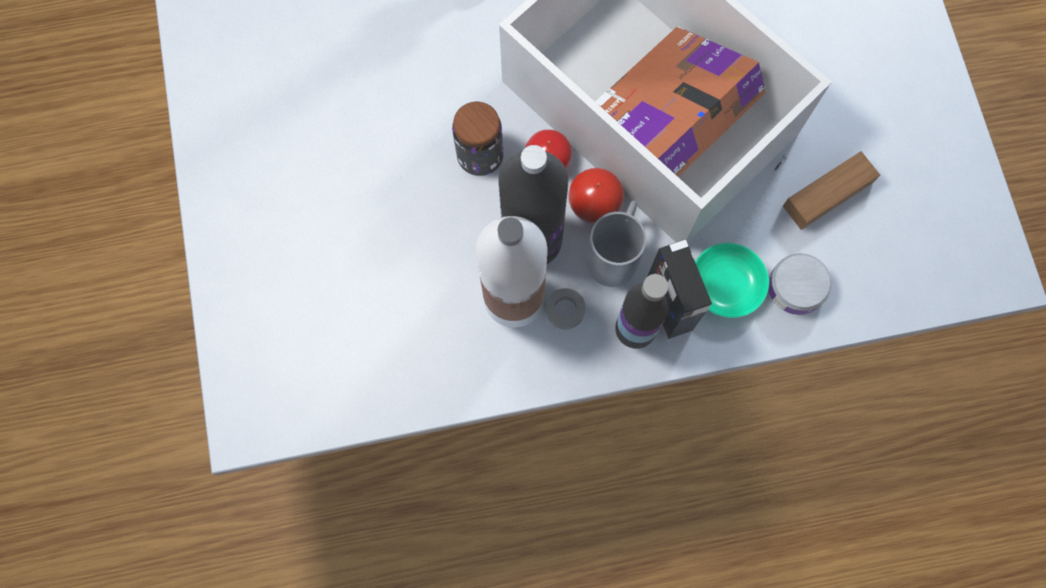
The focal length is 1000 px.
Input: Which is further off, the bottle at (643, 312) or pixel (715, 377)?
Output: pixel (715, 377)
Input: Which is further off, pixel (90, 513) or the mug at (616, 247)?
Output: pixel (90, 513)
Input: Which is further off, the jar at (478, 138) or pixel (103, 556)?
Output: pixel (103, 556)
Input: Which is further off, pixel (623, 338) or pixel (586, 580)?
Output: pixel (586, 580)
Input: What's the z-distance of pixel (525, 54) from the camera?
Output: roughly 1.38 meters
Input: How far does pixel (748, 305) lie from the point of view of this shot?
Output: roughly 1.43 meters
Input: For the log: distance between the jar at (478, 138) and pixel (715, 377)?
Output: roughly 0.94 meters
